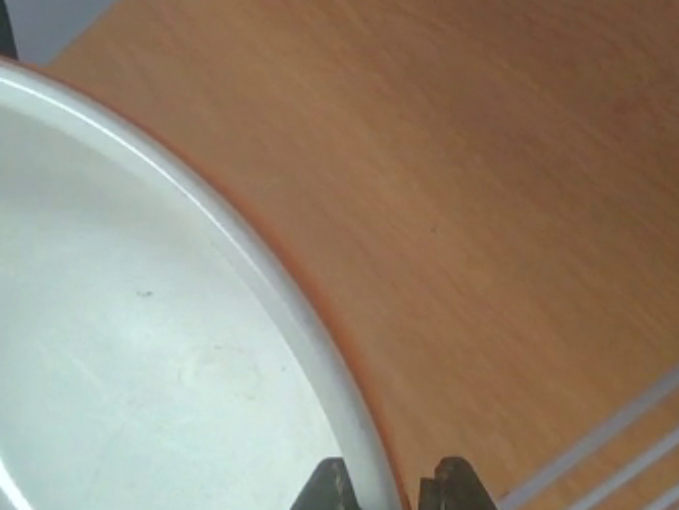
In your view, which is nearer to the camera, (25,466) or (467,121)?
(25,466)

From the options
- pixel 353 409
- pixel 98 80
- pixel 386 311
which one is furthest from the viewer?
pixel 98 80

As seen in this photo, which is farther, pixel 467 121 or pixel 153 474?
pixel 467 121

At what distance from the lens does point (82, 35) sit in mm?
526

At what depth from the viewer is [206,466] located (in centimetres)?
12.4

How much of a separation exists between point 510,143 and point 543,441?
0.436 ft

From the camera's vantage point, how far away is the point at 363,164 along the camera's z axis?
38.7 centimetres

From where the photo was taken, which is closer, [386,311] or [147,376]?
[147,376]

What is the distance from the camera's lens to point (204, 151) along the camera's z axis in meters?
0.436

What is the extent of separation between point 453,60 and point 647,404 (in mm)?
190

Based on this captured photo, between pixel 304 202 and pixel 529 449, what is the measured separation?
0.528 ft

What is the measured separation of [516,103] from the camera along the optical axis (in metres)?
0.364

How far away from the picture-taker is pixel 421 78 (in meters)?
0.393

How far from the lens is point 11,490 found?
13.8 centimetres

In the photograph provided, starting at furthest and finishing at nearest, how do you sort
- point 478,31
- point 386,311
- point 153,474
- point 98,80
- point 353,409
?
1. point 98,80
2. point 478,31
3. point 386,311
4. point 153,474
5. point 353,409

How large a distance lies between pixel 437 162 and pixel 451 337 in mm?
86

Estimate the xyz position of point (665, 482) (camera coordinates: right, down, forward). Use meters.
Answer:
(0.115, 0.080, 0.278)

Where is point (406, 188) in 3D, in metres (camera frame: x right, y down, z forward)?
(0.032, -0.031, 0.371)

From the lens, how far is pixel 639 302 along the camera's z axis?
305mm

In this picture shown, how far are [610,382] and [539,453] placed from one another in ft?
0.125

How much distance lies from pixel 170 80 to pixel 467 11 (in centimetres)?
18.0

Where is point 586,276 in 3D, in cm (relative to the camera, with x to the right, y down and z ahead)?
(10.0, 0.9, 31.9)

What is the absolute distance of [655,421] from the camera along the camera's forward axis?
0.940ft
